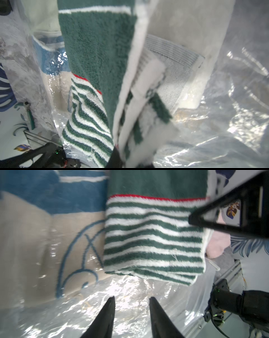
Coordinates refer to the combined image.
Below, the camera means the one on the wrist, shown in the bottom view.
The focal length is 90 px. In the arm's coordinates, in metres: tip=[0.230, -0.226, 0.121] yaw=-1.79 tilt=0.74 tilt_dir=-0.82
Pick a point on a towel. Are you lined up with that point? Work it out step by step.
Towel: at (152, 240)
Spot straight below the gripper: (108, 283)
Error right in the image ≈ 0.035 m
Error up in the image ≈ 0.067 m
Image right, in the arm's axes = (cos(yaw), sin(yaw)) = (cos(-1.79), sin(-1.79)) = (-0.217, -0.976)
Image up, in the arm's axes = (-sin(yaw), cos(yaw)) = (0.976, -0.217)
Move = error right * image right + error up * image up = 0.035 * (-0.217, -0.976) + 0.067 * (0.976, -0.217) = (0.058, -0.049) m
Target = tip + move = (0.230, -0.226) + (0.058, -0.049) = (0.288, -0.275) m
Distance to move = sqrt(0.058^2 + (-0.049)^2) = 0.076 m
Lined up (within 0.02 m)? 0.076 >= 0.02, so no
